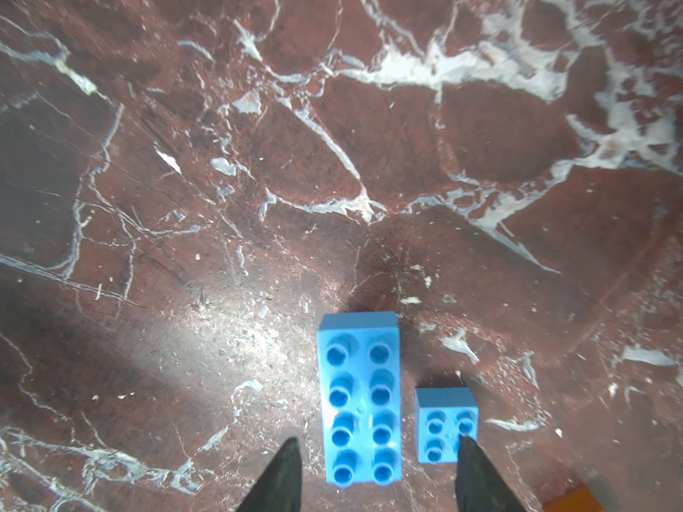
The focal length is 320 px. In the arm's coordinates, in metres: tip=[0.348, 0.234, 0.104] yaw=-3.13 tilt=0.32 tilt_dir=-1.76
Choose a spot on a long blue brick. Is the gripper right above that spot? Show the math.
Long blue brick: pixel (360, 400)
Spot straight below the gripper: (375, 400)
Error right in the picture ~ -0.005 m
Error up in the picture ~ -0.002 m
Picture right, in the arm's axes = (cos(yaw), sin(yaw)) = (cos(-3.13), sin(-3.13)) = (-1.000, -0.012)
Picture up, in the arm's axes = (-sin(yaw), cos(yaw)) = (0.012, -1.000)
Move = error right * picture right + error up * picture up = -0.005 * (-1.000, -0.012) + (-0.002) * (0.012, -1.000) = (0.005, 0.002) m
Target = tip + move = (0.348, 0.234) + (0.005, 0.002) = (0.353, 0.236) m
Length of the move = sqrt(0.005**2 + 0.002**2) = 0.005 m
Lined up (within 0.02 m)? 0.005 < 0.02, so yes
